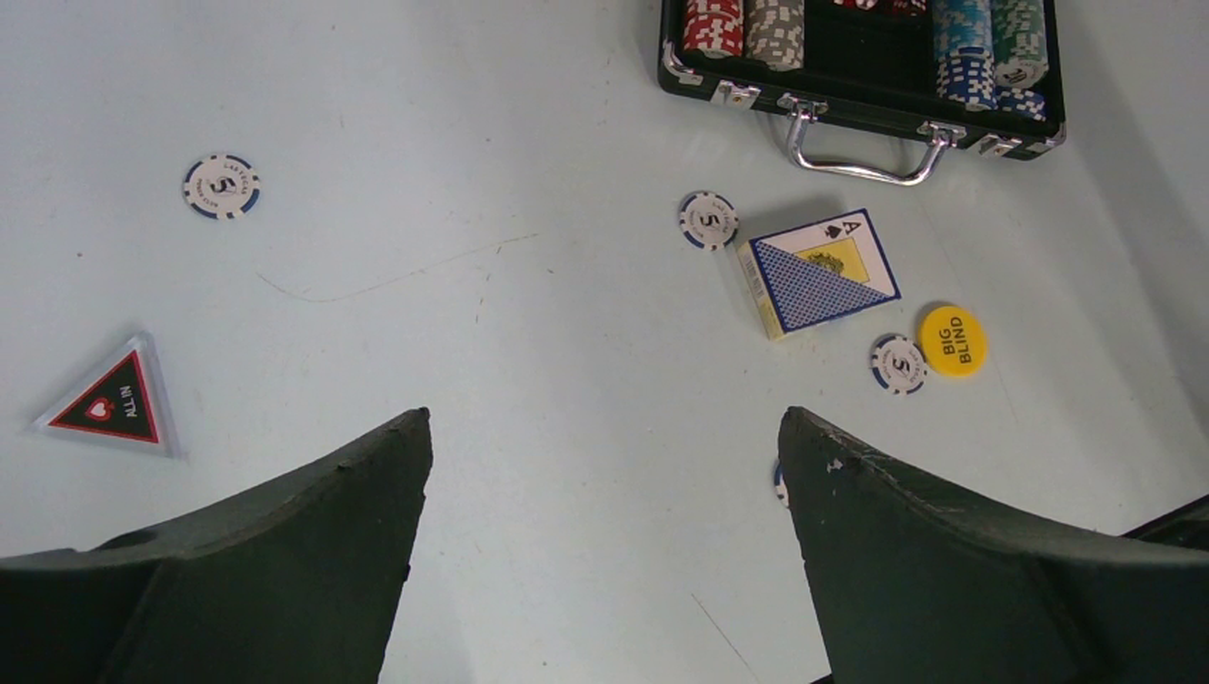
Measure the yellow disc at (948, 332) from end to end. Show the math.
Real size ≈ 5.1 cm
Opposite edges: (937, 307), (968, 376)
Size in pixels = √((968 - 937)² + (376 - 307)²) = 76 px
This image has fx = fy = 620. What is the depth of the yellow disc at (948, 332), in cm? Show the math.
Distance = focal length · real size / size in pixels = 620 · 5.1 / 76 = 41.6 cm
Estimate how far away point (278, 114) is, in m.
0.374
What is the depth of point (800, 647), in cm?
36.4
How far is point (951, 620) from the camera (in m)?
0.074
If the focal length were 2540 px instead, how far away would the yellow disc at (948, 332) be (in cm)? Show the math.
Distance = focal length · real size / size in pixels = 2540 · 5.1 / 76 = 170.4 cm
